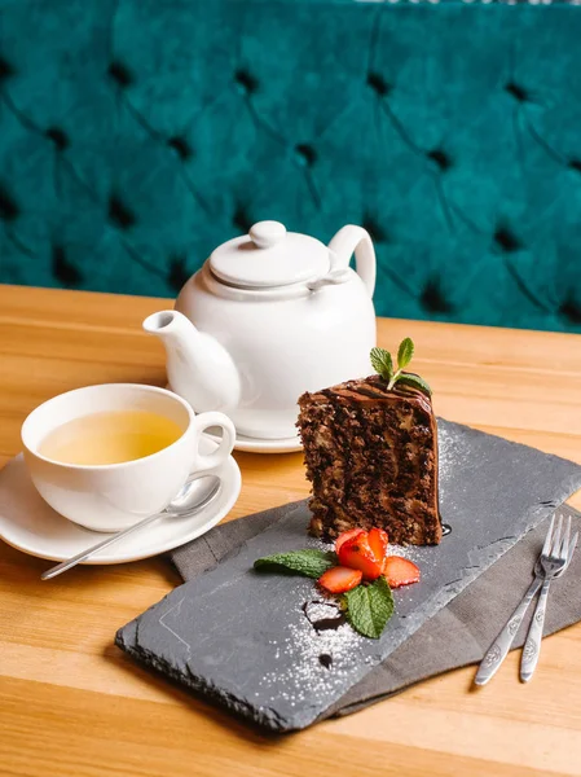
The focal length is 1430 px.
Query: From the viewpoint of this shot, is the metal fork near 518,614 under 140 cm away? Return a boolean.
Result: True
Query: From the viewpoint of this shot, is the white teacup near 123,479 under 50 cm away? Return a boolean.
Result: False
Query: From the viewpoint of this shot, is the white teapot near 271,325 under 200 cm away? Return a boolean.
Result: True
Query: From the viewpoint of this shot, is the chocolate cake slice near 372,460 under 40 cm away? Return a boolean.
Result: False
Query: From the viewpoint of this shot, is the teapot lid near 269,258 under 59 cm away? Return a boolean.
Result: False
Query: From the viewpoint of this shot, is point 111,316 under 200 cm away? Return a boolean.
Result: True
